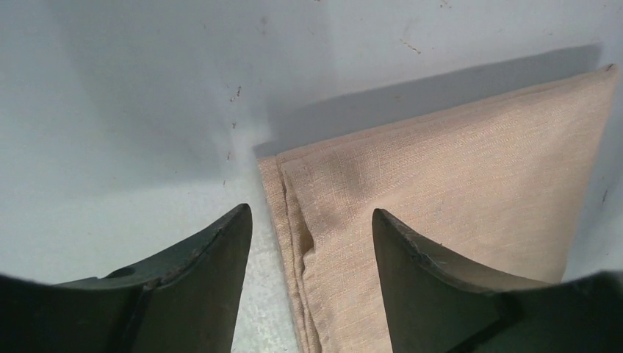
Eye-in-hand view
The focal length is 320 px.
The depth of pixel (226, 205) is 6.5 in.
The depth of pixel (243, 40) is 5.5 in.
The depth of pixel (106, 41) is 4.9 in.
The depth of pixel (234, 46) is 5.5 in.
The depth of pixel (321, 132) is 6.6 in.
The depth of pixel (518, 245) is 10.4 in.
